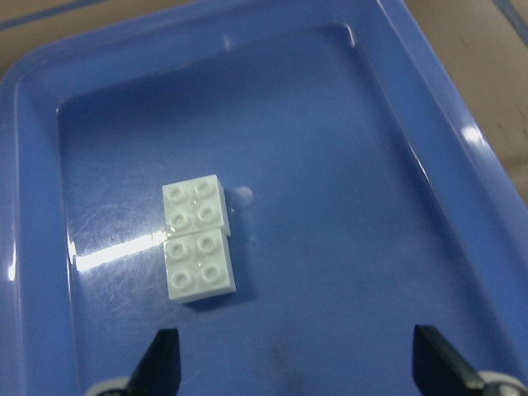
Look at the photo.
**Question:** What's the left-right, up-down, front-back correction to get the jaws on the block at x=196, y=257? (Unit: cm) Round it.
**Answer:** left: 5; up: 2; forward: 5

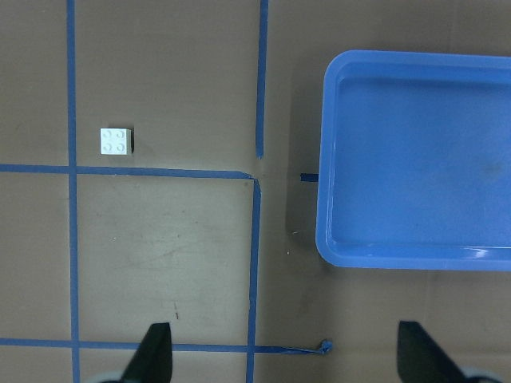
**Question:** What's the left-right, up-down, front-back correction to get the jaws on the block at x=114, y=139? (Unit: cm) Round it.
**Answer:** left: 19; up: 9; forward: 31

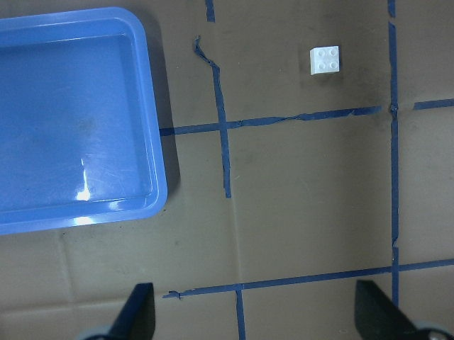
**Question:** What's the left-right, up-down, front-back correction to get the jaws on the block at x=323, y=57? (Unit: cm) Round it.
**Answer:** right: 11; up: 17; forward: 28

